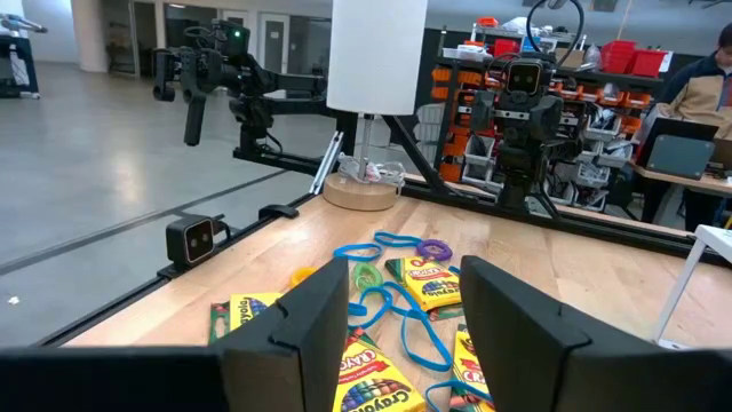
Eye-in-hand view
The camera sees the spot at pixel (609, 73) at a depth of 1931 mm.
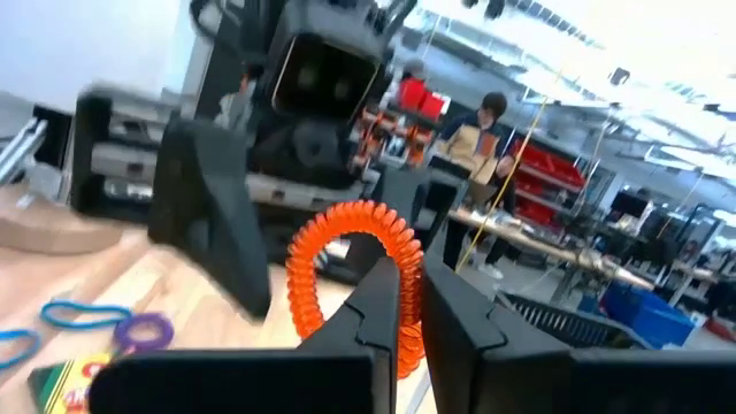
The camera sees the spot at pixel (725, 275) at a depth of 4740 mm.
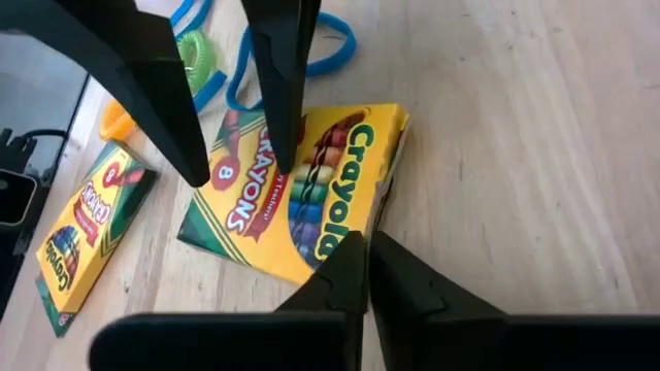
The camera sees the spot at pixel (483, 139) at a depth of 111 mm.
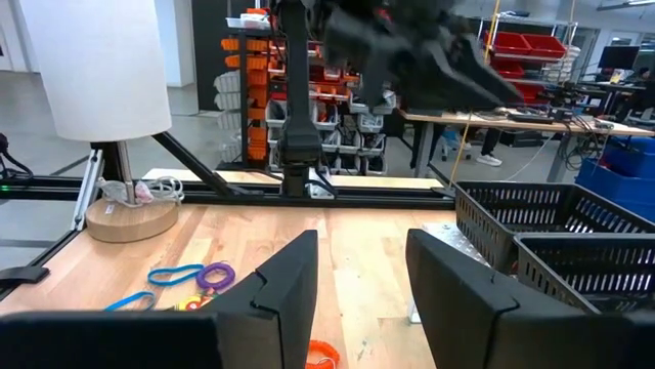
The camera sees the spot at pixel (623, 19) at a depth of 4299 mm.
